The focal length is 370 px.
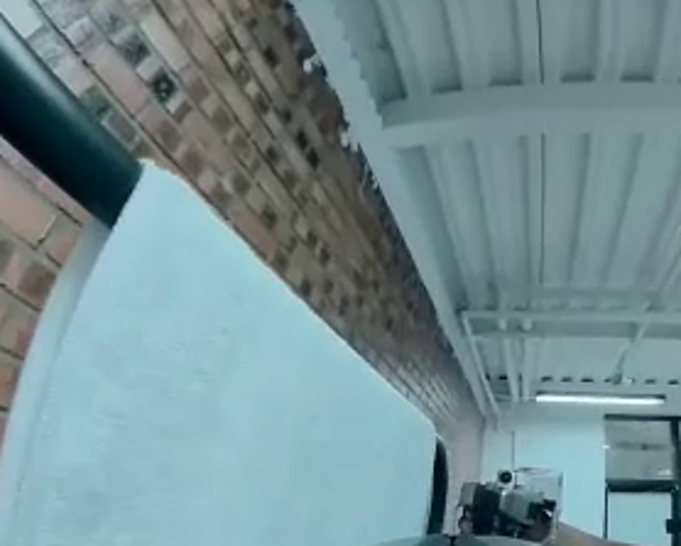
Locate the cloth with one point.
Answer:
(204,449)

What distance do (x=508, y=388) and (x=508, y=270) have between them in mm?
1884

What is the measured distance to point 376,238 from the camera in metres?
1.332

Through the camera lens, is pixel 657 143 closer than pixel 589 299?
Yes

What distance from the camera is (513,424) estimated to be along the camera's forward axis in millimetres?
3421

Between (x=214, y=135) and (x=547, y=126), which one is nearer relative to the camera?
(x=214, y=135)

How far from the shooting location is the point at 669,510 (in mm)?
2304

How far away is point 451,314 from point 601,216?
3.540 ft

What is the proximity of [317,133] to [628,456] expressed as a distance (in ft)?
13.858

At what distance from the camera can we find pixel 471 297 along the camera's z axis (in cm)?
261.1

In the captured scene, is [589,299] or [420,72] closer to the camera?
[420,72]

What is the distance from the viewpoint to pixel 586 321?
211.0 cm

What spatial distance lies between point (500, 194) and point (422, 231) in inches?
18.16

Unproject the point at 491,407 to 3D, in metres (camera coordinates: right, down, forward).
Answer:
(1.529, 1.379, 3.419)

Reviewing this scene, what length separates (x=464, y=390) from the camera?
8.675ft

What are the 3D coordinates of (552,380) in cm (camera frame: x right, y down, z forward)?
(221.2, 109.2, 334.2)

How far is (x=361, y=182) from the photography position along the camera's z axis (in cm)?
124.3

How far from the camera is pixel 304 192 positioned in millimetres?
959
